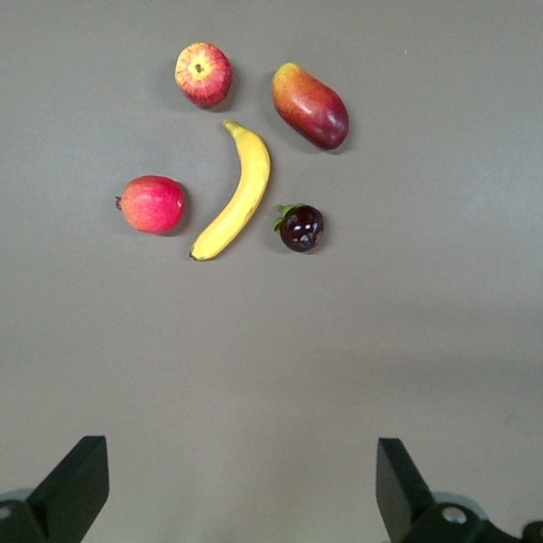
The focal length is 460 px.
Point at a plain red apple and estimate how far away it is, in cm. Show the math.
Location: (202, 70)
Opposite edges: (184, 94), (224, 54)
Apparent size = √((224 - 184)² + (94 - 54)²) = 57 px
Physical size ≈ 6.9 cm
Distance = focal length · physical size / apparent size = 460 · 6.9 / 57 = 55.7 cm
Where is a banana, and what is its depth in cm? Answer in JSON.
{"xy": [226, 227], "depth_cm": 59.9}
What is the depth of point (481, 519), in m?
0.105
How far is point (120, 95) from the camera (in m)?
0.620
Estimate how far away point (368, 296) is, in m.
0.642
